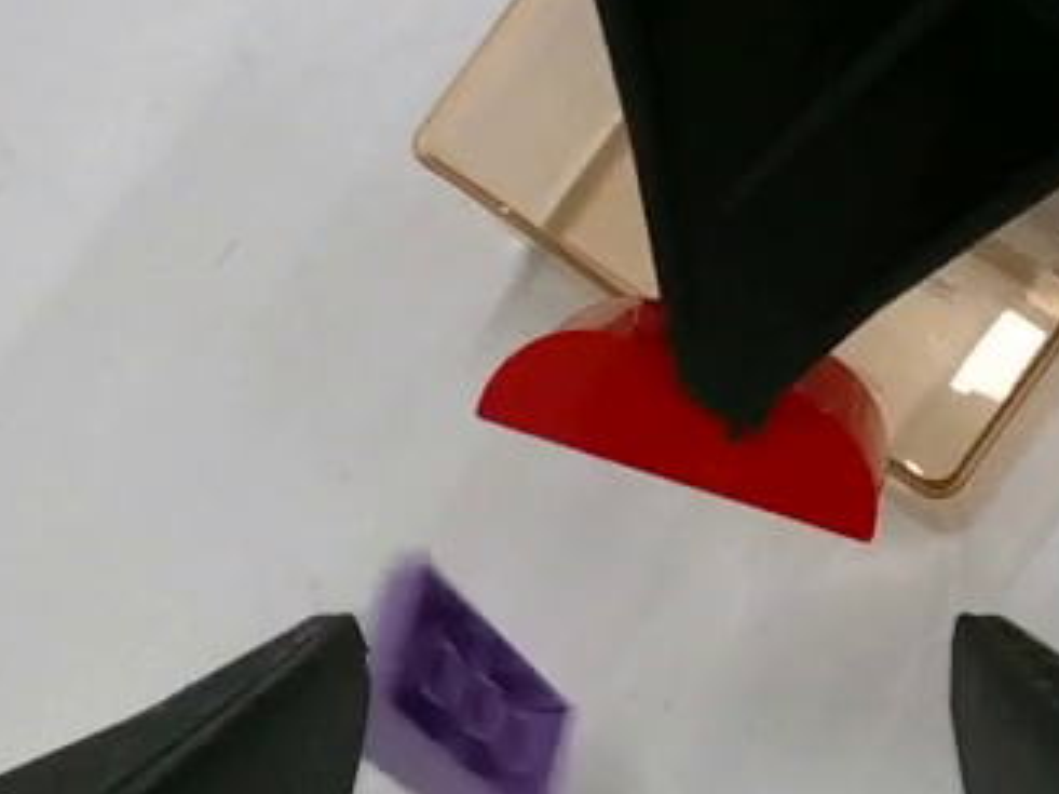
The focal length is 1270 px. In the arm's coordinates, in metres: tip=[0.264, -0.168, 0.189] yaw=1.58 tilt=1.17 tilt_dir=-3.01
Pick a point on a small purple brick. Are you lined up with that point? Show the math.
Small purple brick: pixel (471, 727)
Spot straight below the gripper: (876, 747)
Offset right in the picture ≈ -0.073 m
Offset up in the picture ≈ 0.001 m
Picture right, in the arm's axes = (cos(yaw), sin(yaw)) = (cos(1.58), sin(1.58)) = (-0.009, 1.000)
Picture up, in the arm's axes = (-sin(yaw), cos(yaw)) = (-1.000, -0.009)
Move = offset right * picture right + offset up * picture up = -0.073 * (-0.009, 1.000) + 0.001 * (-1.000, -0.009) = (0.000, -0.073) m
Goal = tip + move = (0.264, -0.168) + (0.000, -0.073) = (0.264, -0.241) m
Length of the move = sqrt(0.000^2 + (-0.073)^2) = 0.073 m
Lined up (within 0.02 m)? 0.073 >= 0.02, so no
